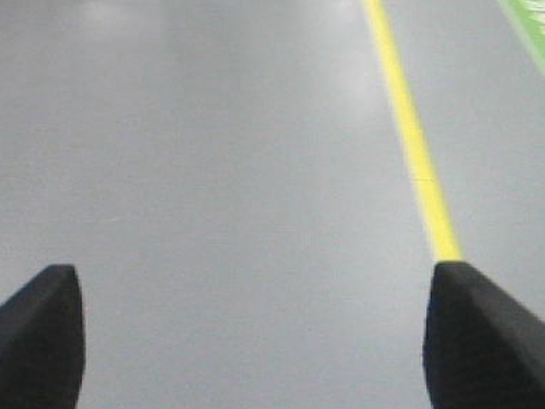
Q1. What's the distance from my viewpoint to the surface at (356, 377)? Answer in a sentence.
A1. Judging by eye, the surface at (356, 377) is 1.28 metres from the camera.

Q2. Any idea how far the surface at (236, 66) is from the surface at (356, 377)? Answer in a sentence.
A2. The direct distance between the surface at (236, 66) and the surface at (356, 377) works out to 1.08 metres.

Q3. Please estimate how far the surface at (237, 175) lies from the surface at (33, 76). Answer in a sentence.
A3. The Euclidean distance from the surface at (237, 175) to the surface at (33, 76) measures 0.70 metres.

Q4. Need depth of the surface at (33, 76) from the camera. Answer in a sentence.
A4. Judging by eye, the surface at (33, 76) is 1.91 metres from the camera.

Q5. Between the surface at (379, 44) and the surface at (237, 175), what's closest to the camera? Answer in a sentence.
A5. Depth-wise, of the surface at (379, 44) and the surface at (237, 175), the nearer is the surface at (237, 175).

